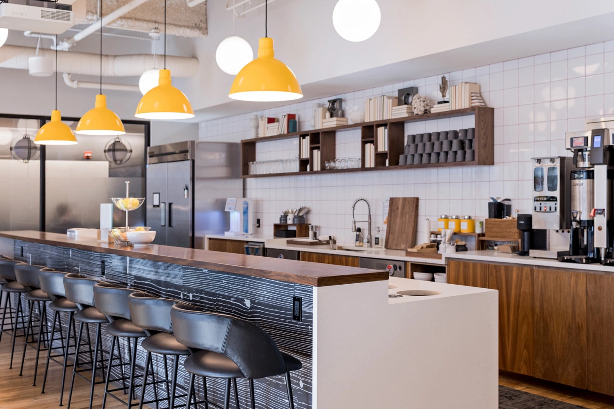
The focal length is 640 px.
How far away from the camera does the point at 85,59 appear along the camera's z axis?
7684mm

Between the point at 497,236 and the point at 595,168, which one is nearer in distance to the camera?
the point at 595,168

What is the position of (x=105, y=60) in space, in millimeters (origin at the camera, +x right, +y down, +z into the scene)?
(-2381, -1703, 7622)

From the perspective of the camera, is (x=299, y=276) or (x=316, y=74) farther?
(x=316, y=74)

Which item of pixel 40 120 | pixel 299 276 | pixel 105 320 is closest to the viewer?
pixel 299 276

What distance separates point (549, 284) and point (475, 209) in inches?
51.2

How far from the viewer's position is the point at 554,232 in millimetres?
4866

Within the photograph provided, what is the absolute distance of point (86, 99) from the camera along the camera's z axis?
8680 millimetres

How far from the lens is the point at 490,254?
15.6 feet

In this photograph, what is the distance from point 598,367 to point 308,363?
7.01 feet

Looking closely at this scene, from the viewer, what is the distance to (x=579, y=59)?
15.3ft

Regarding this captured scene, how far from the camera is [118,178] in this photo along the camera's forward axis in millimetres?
8990

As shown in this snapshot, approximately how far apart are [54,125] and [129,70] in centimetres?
224

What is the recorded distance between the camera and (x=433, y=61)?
17.0ft

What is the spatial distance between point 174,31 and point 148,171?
2247 millimetres

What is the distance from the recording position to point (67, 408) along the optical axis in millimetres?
4133

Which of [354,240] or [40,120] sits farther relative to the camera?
[40,120]

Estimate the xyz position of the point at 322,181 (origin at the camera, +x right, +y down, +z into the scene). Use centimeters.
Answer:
(17, -25, 705)

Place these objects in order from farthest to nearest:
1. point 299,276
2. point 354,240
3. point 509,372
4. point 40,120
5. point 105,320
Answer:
point 40,120 → point 354,240 → point 509,372 → point 105,320 → point 299,276

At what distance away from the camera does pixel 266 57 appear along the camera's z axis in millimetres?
3408

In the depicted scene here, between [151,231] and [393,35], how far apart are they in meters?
2.48

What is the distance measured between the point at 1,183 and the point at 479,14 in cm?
624

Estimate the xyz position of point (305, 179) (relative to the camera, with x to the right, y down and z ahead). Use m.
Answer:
(-0.02, -0.28, 7.31)
